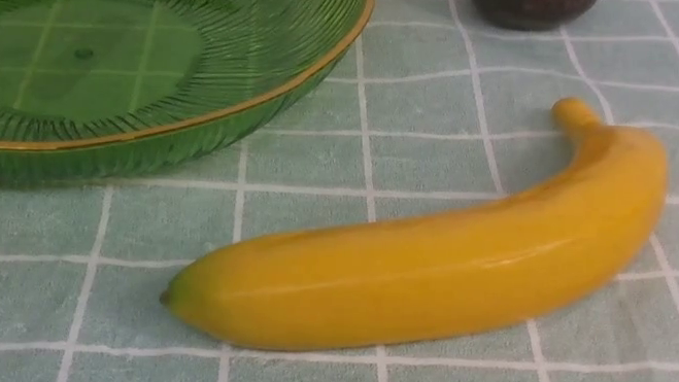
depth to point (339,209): 33.8 centimeters
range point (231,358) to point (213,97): 14.2 centimeters
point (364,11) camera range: 36.7 centimeters
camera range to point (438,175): 35.6 centimeters
